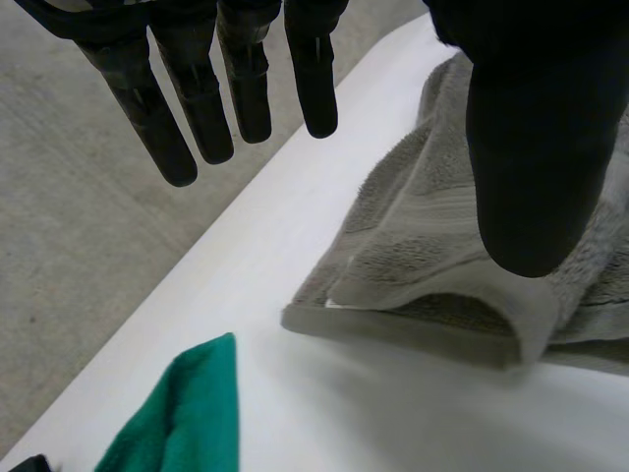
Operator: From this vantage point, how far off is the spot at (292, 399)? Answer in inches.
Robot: 9.9 in
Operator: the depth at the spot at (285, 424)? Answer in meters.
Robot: 0.241 m
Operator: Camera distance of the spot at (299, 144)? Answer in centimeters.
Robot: 67.5 cm
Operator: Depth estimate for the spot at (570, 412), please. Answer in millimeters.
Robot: 153 mm
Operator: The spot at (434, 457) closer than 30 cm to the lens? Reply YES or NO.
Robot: YES
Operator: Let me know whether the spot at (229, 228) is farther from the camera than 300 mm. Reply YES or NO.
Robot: YES
